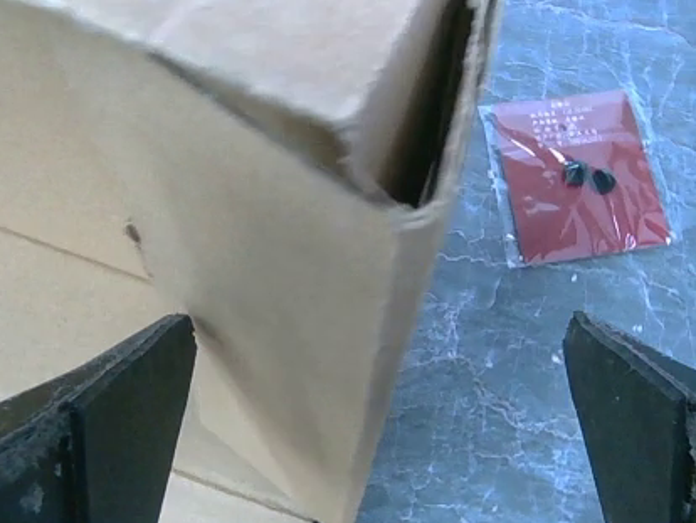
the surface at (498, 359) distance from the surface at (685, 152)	5 inches.
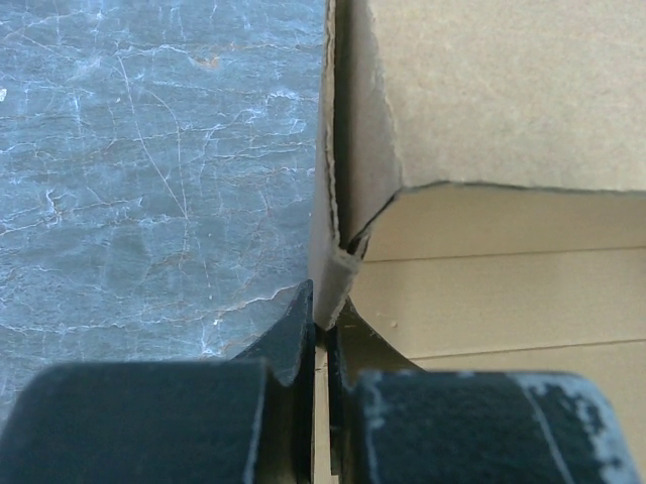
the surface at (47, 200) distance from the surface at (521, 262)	11 inches.
